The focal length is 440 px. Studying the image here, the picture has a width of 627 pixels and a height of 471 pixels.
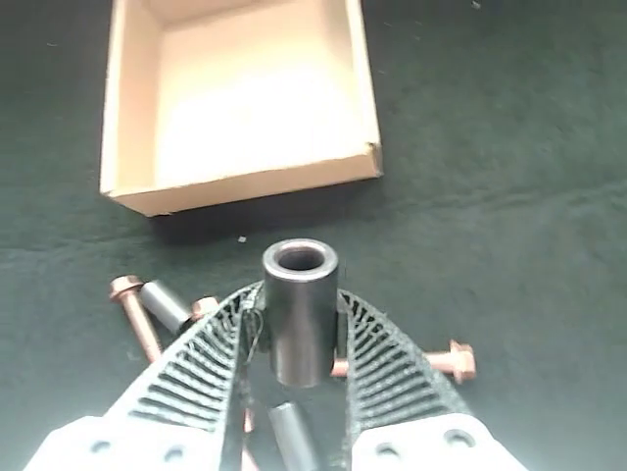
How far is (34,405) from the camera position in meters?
0.29

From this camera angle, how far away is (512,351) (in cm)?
23.0

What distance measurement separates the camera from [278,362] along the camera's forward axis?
125mm

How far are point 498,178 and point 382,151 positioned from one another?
6.9 cm

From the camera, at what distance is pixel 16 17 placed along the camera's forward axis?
1.243 feet

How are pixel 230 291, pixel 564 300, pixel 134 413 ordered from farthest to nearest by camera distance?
pixel 230 291 → pixel 564 300 → pixel 134 413

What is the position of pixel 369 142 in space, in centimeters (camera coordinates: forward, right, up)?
(22.9, 3.1, 4.4)

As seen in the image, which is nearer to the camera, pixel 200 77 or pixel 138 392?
pixel 138 392

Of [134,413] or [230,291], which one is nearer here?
[134,413]

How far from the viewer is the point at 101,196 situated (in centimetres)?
31.1

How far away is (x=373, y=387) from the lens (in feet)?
0.30

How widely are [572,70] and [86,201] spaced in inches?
12.72

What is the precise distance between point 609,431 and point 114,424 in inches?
9.01

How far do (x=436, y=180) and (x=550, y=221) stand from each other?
0.212ft

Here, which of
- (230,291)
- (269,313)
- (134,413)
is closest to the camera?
(134,413)

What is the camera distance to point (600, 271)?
0.755 feet

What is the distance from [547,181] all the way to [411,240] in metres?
0.08

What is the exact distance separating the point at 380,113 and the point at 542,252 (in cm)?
12.6

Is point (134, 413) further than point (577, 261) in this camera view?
No

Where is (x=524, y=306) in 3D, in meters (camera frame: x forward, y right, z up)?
(0.235, 0.113, -0.041)

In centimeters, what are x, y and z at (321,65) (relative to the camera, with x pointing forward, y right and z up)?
(29.2, 0.8, 10.7)

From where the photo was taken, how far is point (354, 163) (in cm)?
24.5

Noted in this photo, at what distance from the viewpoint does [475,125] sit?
268 millimetres
